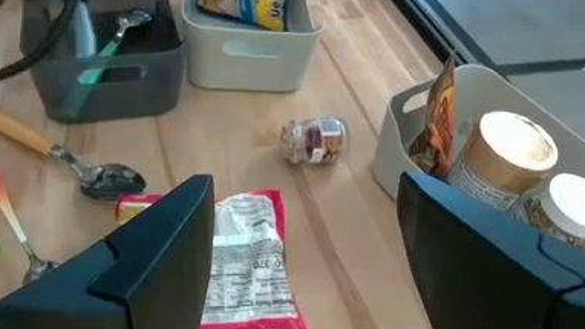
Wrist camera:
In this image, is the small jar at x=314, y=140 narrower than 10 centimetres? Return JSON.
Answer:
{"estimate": true}
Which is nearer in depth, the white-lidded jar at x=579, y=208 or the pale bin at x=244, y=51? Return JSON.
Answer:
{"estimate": "white-lidded jar"}
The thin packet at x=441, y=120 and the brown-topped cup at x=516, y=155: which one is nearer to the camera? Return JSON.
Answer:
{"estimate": "brown-topped cup"}
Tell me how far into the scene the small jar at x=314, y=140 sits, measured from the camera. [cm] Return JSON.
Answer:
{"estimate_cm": 44}
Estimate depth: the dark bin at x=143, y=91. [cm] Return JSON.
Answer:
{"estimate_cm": 46}
